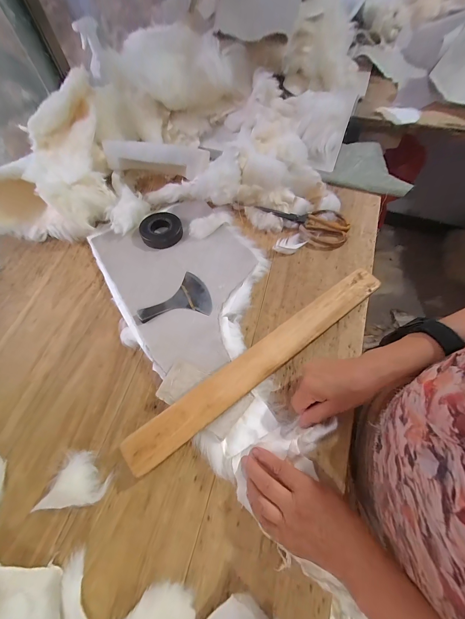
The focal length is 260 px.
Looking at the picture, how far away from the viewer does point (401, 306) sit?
1569mm

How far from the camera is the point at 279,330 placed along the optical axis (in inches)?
16.77

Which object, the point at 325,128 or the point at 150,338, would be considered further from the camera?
the point at 325,128

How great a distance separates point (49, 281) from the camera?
20.84 inches

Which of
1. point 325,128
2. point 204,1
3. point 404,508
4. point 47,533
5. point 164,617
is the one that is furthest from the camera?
point 204,1

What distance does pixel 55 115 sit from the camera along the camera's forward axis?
0.596m

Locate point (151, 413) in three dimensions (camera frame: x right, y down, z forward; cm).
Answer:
(-12.4, 16.0, 39.2)

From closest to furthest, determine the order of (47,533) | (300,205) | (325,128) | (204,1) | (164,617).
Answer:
(164,617), (47,533), (300,205), (325,128), (204,1)

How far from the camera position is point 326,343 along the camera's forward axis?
442 mm

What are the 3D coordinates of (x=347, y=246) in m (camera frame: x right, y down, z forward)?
(0.241, -0.133, 0.535)

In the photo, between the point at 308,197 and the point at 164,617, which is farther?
the point at 308,197

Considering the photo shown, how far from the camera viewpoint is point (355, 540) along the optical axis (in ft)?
0.887

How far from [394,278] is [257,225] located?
55.86 inches

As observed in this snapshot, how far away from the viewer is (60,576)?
0.302 metres

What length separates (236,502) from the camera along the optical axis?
33.7cm

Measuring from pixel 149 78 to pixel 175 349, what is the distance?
28.09 inches

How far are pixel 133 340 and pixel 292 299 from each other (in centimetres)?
29.9

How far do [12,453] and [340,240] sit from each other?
26.28 inches

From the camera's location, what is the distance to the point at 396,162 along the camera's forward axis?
84.6 cm

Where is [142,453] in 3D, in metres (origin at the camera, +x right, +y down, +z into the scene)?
(-0.121, 0.194, 0.344)

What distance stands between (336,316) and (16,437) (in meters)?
0.532

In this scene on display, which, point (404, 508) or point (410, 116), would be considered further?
point (410, 116)

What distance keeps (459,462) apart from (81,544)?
0.426m
